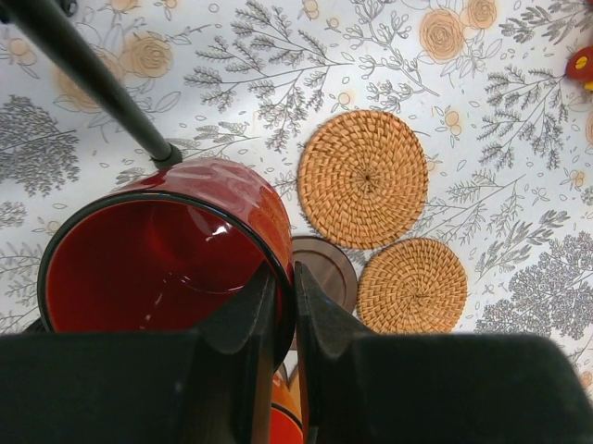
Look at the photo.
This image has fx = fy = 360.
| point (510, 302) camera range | 329 mm |
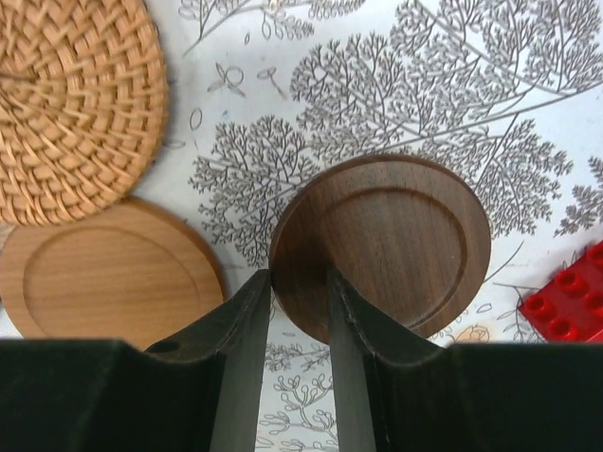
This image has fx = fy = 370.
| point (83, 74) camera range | 118 mm |
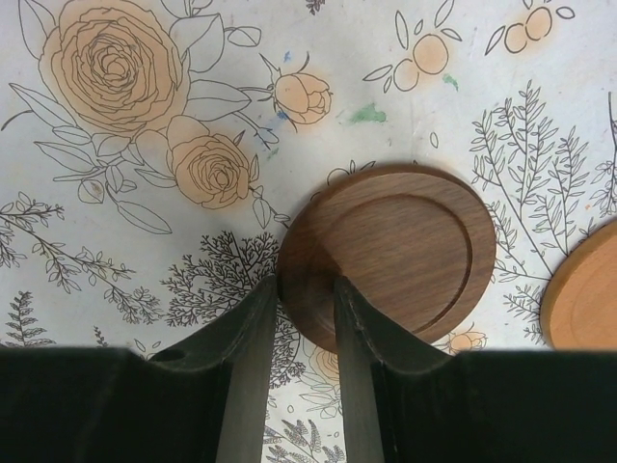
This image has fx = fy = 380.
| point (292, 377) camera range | 181 mm |
